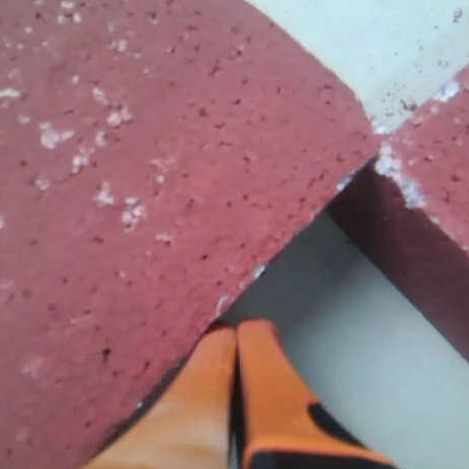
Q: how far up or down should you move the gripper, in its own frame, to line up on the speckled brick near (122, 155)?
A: up by 4.6 cm
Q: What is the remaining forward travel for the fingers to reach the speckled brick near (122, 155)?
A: 1.1 cm
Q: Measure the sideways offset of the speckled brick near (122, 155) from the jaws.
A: left by 2.7 cm
